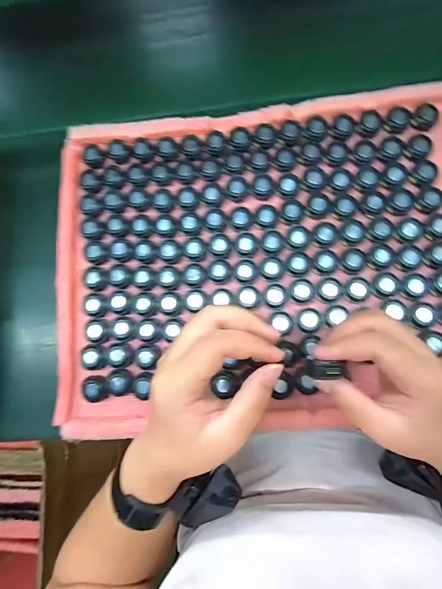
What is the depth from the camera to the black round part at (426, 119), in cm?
36.5
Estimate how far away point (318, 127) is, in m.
0.366
